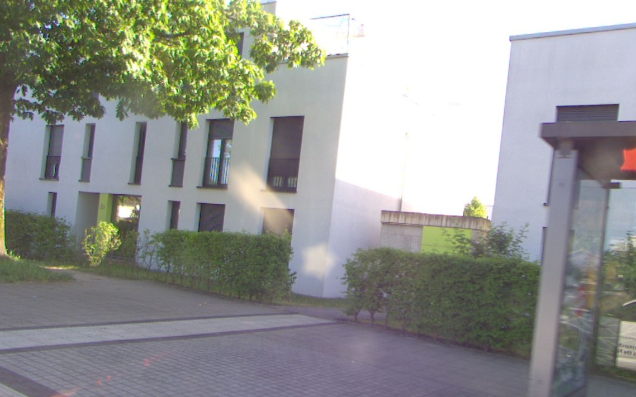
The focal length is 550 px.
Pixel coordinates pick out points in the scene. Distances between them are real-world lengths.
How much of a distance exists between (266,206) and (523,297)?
11.4m

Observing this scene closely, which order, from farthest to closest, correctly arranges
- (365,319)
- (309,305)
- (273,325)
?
(309,305), (365,319), (273,325)

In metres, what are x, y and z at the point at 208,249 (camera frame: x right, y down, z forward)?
(-2.42, 1.12, 12.61)

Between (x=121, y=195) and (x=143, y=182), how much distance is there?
144 centimetres

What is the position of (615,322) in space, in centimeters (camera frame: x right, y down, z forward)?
(403, 159, 694)

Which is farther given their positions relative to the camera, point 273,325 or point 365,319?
point 365,319

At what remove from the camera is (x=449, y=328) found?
28.1 feet

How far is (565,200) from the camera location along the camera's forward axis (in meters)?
3.73

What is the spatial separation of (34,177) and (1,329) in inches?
870

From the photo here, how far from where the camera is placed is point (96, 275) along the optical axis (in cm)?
1438

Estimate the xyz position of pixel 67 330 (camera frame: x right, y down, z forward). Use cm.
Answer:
(-296, 153, 683)

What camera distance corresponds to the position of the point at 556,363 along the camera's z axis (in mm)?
3707

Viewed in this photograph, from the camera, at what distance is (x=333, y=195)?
1672 cm

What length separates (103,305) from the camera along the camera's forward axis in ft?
29.7

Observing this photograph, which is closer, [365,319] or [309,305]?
[365,319]

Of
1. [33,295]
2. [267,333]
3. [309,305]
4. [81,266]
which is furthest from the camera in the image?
[81,266]

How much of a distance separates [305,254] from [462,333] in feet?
29.2

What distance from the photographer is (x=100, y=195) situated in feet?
77.2

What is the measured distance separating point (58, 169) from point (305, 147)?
543 inches

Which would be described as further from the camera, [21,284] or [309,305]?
[309,305]

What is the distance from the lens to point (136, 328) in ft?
24.2

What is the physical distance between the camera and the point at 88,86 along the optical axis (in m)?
13.6

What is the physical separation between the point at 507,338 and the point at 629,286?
1.87 metres
